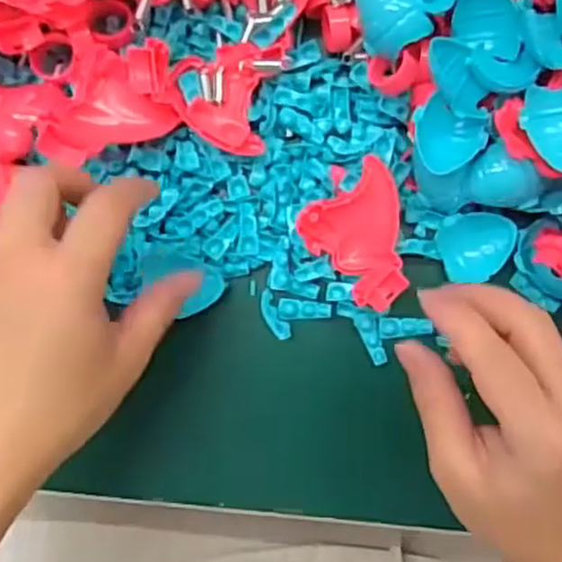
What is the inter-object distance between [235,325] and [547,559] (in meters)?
0.205

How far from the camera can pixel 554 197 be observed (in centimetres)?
35.8

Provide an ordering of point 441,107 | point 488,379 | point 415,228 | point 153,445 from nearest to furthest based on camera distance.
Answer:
point 488,379 → point 441,107 → point 415,228 → point 153,445

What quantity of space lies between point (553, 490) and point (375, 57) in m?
0.230

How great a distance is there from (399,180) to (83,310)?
0.180m

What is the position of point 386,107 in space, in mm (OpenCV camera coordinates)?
(58, -96, 376)

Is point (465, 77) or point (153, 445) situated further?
point (153, 445)

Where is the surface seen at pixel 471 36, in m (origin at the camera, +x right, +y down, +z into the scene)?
(0.102, -0.131, 0.360)

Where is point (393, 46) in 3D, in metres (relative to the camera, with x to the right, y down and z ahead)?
(0.059, -0.123, 0.356)

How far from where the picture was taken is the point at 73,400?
0.292m

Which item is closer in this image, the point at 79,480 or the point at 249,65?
the point at 249,65

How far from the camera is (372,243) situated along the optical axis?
375 mm

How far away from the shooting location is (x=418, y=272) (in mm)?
388

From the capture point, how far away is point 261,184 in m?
0.392

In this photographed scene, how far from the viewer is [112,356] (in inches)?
11.87

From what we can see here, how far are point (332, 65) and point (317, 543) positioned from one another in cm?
29.3

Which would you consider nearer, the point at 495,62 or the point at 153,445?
the point at 495,62

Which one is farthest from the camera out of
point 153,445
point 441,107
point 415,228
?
point 153,445

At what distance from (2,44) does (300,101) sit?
153 millimetres

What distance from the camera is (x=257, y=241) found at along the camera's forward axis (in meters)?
0.391

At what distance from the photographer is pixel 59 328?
29.0 centimetres

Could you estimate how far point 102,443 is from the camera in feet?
1.420

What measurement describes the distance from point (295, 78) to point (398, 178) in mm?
81
